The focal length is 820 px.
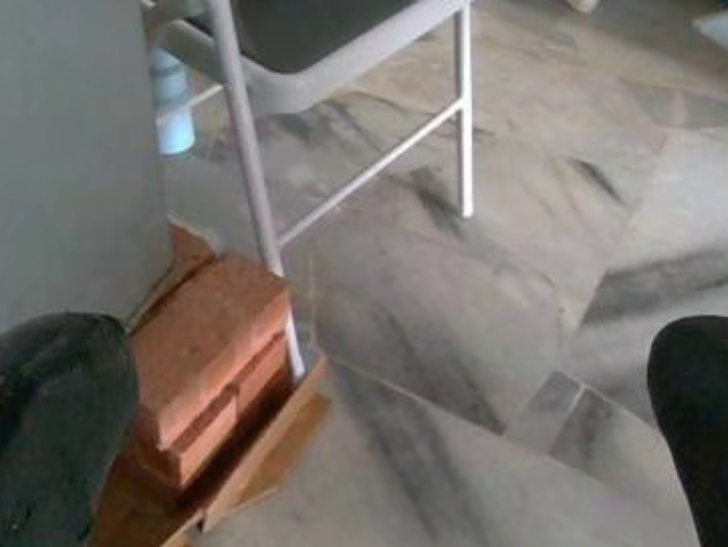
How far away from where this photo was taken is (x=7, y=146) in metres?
0.525

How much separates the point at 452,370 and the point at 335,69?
413 mm

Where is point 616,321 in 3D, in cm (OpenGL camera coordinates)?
(33.8, -6.6, -111.6)

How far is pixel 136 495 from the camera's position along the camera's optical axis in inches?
33.27

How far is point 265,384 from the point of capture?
2.908 ft

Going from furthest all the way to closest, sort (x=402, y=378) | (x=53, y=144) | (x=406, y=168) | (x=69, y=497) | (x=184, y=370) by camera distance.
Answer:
1. (x=406, y=168)
2. (x=402, y=378)
3. (x=184, y=370)
4. (x=53, y=144)
5. (x=69, y=497)

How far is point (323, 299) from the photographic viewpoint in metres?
1.092

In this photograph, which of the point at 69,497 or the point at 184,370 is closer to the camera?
the point at 69,497

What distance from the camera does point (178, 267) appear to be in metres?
0.828

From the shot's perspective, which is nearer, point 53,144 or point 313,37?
point 53,144

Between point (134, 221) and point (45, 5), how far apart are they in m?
0.232

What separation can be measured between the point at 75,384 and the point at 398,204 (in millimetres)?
1169

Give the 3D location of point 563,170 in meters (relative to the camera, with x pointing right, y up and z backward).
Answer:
(0.321, 0.165, -1.342)

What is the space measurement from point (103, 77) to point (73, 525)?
22.39 inches

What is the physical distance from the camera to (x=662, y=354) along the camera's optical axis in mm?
103

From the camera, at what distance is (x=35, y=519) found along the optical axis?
0.072 m

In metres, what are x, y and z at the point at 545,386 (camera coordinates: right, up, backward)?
(0.225, -0.141, -1.025)

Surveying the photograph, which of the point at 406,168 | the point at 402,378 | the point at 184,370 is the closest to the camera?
the point at 184,370

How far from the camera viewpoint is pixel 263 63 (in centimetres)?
77.5

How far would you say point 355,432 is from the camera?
95.1 cm

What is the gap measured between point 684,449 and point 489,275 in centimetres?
106.8

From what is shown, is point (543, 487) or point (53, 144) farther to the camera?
point (543, 487)

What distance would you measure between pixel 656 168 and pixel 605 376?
1.564 feet
